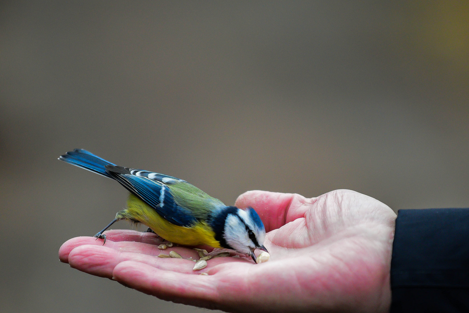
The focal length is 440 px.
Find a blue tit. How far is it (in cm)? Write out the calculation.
Position in the image: (178, 207)
Opposite edges: (59, 157), (265, 249)
Size in pixels = sqrt((265 - 59)**2 + (249 - 157)**2) = 226 px
True size ~ 11.5 cm
Depth = focal length * true size / size in pixels = 440 * 11.5 / 226 = 22.4 cm
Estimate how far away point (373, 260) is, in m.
0.169
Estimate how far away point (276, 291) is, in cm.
16.7
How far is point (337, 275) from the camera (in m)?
0.167
